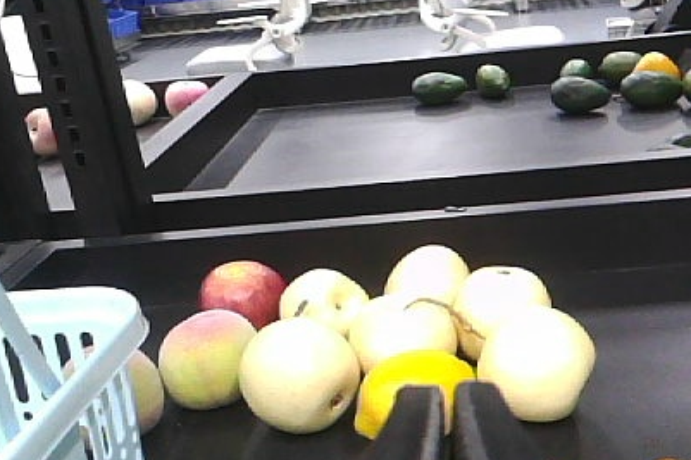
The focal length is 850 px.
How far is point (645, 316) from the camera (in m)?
0.745
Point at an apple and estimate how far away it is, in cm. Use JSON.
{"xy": [300, 367], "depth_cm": 59.9}
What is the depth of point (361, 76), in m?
1.613
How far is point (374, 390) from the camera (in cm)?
58.2
